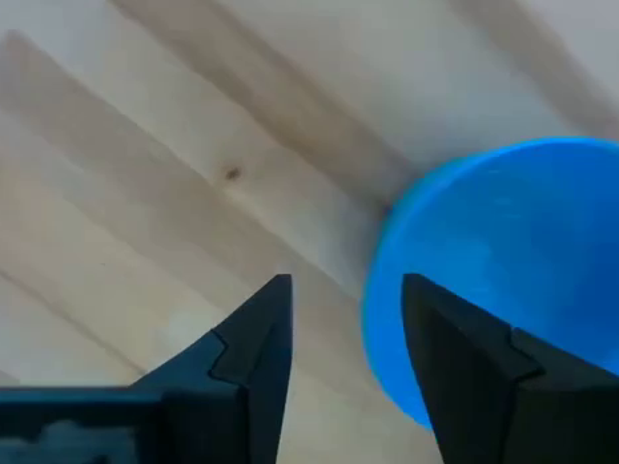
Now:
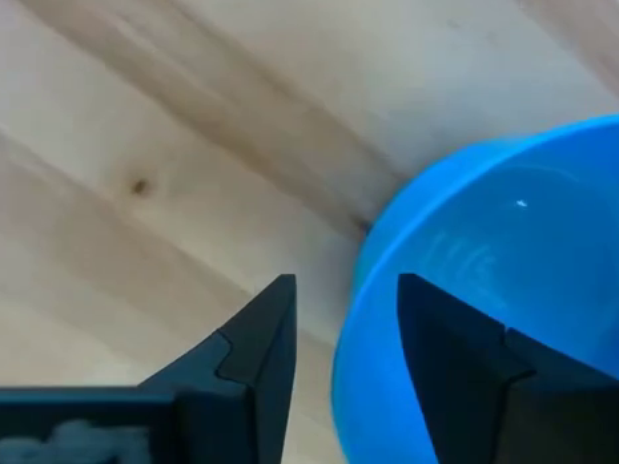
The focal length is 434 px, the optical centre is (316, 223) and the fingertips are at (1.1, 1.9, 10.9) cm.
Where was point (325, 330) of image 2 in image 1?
[352, 288]
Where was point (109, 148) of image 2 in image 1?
[214, 145]
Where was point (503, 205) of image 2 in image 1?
[486, 200]
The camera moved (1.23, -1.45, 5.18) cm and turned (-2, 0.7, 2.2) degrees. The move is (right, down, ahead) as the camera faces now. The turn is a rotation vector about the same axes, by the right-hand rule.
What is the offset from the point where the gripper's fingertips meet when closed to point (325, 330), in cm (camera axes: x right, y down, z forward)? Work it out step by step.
Same point in image 1: (352, 288)
Lens distortion: small
Without the rotation = (352, 288) rotated by (2, -0.7, -2.2) degrees = (349, 271)
Shift in y = 271 - 330 = -59 px
Pixels from centre = 271 - 223 = 48 px
Depth = (focal length * move down - pixels from centre * move ahead) / shift = (434 * (-1.45) - 48 * 5.18) / (-59) = (-629.3 - 248.64) / (-59) = -877.94 / (-59) = 14.9 cm
Right of the camera = (x - centre x) * depth / focal length = (325 - 316) * 14.9 / 434 = 0.3 cm
Down from the camera = (y - centre y) * depth / focal length = (330 - 223) * 14.9 / 434 = 3.7 cm
From the fingertips = (right, down, depth) - fingertips = (0.3, 3.7, 14.9) - (1.1, 1.9, 10.9) = (-0.8, 1.8, 4.0) cm
If I closed now, would that point be between the fingertips? no
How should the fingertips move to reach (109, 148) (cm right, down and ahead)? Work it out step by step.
Same point in image 1: (214, 145)
Lens distortion: small
Without the rotation = (214, 145) rotated by (2, -0.7, -2.2) degrees = (204, 133)
Shift in x = 204 - 109 = 95 px
Pixels from centre = 204 - 316 = -112 px
Depth = (focal length * move right - pixels from centre * move ahead) / shift = (434 * 1.23 - (-112) * 5.18) / 95 = (533.82 - (-580.16)) / 95 = 1113.98 / 95 = 11.7 cm
Right of the camera = (x - centre x) * depth / focal length = (109 - 316) * 11.7 / 434 = -5.6 cm
Down from the camera = (y - centre y) * depth / focal length = (148 - 223) * 11.7 / 434 = -2.0 cm
From the fingertips = (right, down, depth) - fingertips = (-5.6, -2.0, 11.7) - (1.1, 1.9, 10.9) = (-6.7, -3.9, 0.8) cm
If I closed now, would that point be between the fingertips? no
